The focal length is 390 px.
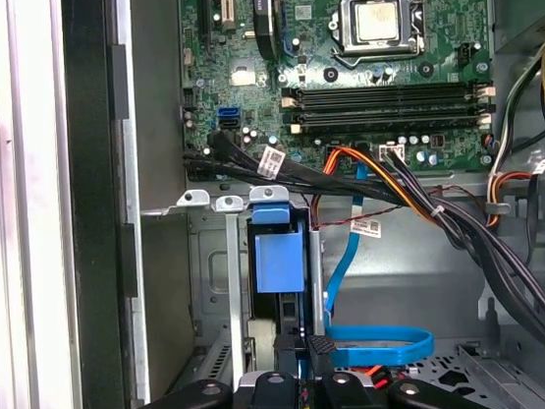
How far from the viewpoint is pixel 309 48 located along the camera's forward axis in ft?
1.023

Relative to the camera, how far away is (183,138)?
0.311 meters

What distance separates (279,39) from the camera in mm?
277

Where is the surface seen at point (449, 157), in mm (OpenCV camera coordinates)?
(140, -37, 306)

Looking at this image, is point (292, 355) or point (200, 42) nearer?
point (292, 355)

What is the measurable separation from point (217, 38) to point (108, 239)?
0.216 meters

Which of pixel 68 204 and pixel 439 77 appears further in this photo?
pixel 68 204

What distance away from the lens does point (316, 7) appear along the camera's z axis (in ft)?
1.021

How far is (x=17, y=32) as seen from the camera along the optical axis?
13.73 inches

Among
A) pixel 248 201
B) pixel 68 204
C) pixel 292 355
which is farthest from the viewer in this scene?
pixel 68 204

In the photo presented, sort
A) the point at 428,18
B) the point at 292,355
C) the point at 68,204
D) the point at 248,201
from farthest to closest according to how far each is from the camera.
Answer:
1. the point at 68,204
2. the point at 428,18
3. the point at 248,201
4. the point at 292,355

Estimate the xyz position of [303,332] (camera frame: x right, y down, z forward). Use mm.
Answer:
(15, 60, 181)

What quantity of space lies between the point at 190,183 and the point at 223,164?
0.070m

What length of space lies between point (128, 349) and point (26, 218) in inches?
9.78

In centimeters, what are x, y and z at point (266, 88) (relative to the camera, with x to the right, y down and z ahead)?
(-0.5, -9.3, 31.4)

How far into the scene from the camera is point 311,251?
0.604ft

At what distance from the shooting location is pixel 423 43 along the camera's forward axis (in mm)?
303

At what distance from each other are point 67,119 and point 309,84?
199 millimetres

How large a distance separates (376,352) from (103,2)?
187 mm

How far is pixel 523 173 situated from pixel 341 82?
150mm

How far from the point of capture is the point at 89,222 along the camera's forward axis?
0.162 m

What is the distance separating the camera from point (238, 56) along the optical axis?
315 mm

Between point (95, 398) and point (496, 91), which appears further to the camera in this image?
point (496, 91)
